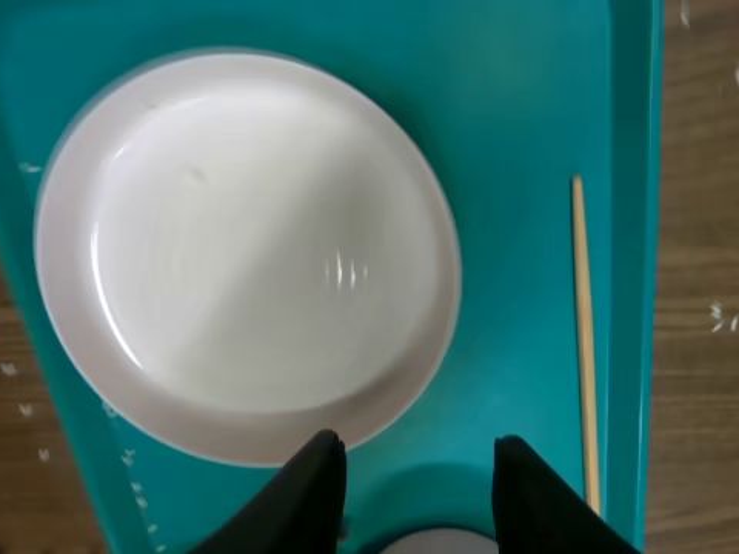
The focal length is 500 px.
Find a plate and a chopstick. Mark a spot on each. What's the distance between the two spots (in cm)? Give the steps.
Plate: at (248, 253), depth ≈ 24.1 cm
Chopstick: at (585, 339), depth ≈ 25.2 cm
Offset in the image plane ≈ 17.1 cm
Depth offset = 25.2 − 24.1 = 1.1 cm
Total distance = √(offset in the image plane² + depth offset²) = √(17.1² + 1.1²) = 17.1 cm
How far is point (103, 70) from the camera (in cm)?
21.9
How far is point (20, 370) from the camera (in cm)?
27.0
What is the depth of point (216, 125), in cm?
22.3
